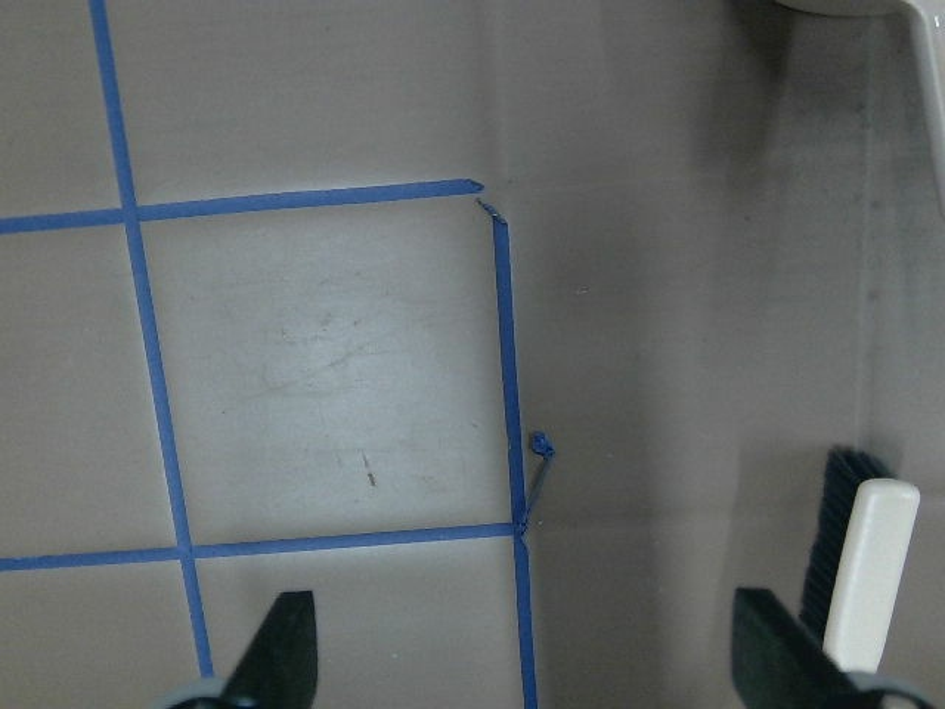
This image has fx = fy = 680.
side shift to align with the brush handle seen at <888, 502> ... right by 10 inches
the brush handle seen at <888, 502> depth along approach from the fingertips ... 10 inches
